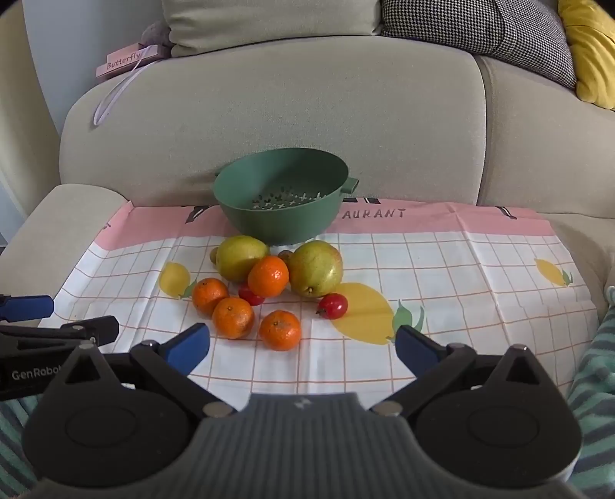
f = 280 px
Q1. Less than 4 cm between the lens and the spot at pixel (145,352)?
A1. No.

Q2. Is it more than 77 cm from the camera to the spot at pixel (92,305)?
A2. No.

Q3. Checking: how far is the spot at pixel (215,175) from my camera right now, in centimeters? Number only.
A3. 49.5

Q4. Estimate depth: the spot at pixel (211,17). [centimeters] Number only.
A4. 36.7

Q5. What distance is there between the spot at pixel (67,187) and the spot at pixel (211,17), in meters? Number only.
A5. 0.499

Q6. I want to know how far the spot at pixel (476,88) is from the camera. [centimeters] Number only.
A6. 38.9

